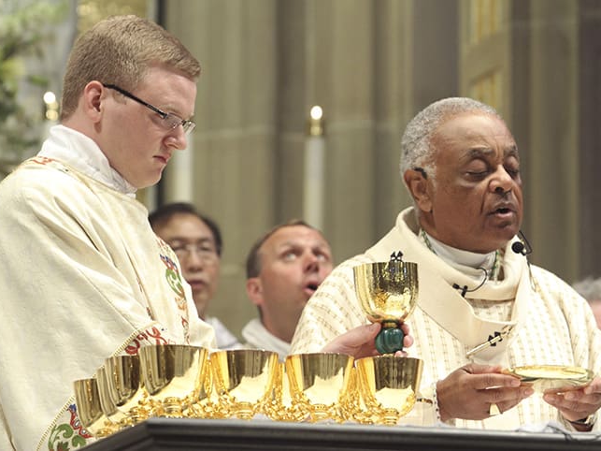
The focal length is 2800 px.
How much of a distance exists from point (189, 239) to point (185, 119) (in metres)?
4.64

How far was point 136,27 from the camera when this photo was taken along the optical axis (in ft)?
27.1

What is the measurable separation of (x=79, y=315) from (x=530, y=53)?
30.1 ft

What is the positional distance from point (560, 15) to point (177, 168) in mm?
2412

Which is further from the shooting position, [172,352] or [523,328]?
[523,328]

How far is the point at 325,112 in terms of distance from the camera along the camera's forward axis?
50.7 ft

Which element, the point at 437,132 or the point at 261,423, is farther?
the point at 437,132

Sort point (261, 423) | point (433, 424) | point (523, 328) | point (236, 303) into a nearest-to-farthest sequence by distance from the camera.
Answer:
1. point (261, 423)
2. point (433, 424)
3. point (523, 328)
4. point (236, 303)

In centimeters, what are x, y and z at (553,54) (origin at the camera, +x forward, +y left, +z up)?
(1612, -146, 98)

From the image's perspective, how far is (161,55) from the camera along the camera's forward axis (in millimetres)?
8116

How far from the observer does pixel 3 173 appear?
41.9 ft

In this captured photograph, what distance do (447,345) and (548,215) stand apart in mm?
6757

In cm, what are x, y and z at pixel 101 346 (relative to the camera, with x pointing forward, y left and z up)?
(722, 51, -31)

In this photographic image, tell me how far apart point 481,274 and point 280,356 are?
2716 mm

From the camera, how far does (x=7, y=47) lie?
12.9 metres

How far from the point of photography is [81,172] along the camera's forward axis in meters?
8.01

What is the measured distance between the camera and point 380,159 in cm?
1534

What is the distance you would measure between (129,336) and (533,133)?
8.82 metres

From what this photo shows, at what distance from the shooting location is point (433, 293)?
907cm

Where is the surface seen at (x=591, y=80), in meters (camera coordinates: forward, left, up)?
(16.28, -1.69, 0.85)

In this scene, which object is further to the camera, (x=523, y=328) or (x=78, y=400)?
(x=523, y=328)

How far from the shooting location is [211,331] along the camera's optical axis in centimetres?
844

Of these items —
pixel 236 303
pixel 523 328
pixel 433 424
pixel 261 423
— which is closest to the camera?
pixel 261 423
